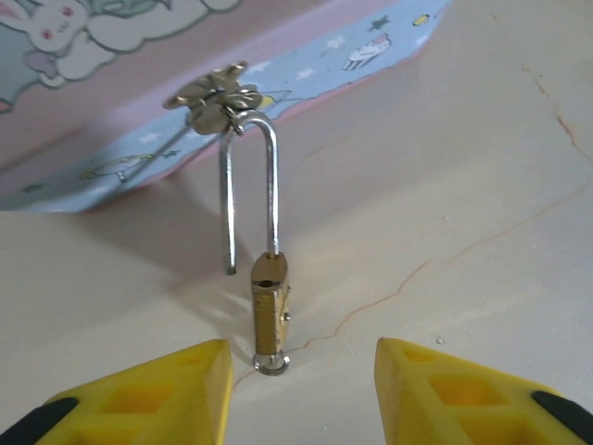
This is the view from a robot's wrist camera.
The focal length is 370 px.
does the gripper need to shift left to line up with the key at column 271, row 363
Yes.
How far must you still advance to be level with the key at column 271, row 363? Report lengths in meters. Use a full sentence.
The fingertips would draw even with the key at column 271, row 363 after a forward move of 0.043 m.
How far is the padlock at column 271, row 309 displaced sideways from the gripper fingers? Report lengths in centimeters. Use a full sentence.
To be in line with the padlock at column 271, row 309, the fingertips should slide 1.1 cm left.
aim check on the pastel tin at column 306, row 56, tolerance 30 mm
No.
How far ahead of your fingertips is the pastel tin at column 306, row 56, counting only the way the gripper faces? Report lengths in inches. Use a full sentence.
The axial distance from the jaws to the pastel tin at column 306, row 56 is 1.7 in.
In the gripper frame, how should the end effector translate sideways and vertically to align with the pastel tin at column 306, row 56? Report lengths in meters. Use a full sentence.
To center the pastel tin at column 306, row 56 on the tool axis, the gripper moves 0.001 m right and 0.070 m up.
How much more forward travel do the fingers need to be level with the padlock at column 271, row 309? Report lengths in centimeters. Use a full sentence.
Counting only the direction the gripper points, the padlock at column 271, row 309 is ahead of the jaw tips by 3.2 cm.
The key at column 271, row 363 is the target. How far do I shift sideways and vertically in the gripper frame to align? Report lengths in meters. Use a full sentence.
In the end effector's frame, pointing the fingers straight at the key at column 271, row 363 calls for a shift of 0.013 m left and 0.048 m down.
